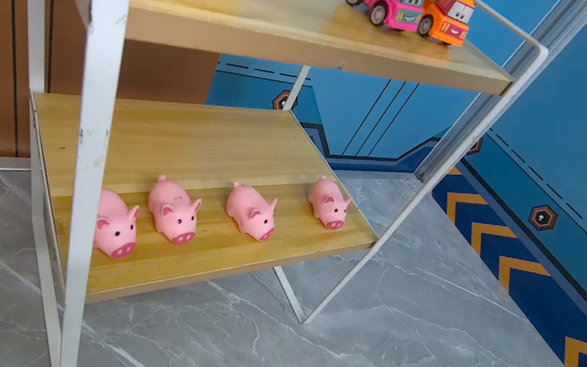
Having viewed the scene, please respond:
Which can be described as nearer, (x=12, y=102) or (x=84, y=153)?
(x=84, y=153)

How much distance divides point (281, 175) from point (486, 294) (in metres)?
0.515

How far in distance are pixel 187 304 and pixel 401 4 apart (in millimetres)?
354

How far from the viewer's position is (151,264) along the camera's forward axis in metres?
0.262

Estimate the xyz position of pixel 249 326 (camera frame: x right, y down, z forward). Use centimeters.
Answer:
(-5.5, 16.1, 45.5)

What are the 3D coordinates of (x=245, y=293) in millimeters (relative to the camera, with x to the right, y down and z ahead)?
(-64, 131, 485)

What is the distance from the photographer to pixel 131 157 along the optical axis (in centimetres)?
32.3

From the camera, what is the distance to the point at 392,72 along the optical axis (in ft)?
0.737

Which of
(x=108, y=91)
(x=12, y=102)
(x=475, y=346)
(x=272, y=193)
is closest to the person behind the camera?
(x=108, y=91)

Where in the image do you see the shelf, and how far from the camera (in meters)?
(214, 3), 0.160 meters

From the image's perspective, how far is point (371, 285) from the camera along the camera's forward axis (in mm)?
604

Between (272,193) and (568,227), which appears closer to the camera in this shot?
(272,193)

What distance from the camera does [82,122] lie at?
142 mm

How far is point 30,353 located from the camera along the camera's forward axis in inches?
12.77

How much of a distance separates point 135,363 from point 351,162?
577 millimetres

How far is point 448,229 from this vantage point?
826mm

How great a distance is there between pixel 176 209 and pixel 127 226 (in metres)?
0.038

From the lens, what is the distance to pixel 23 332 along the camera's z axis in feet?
1.092
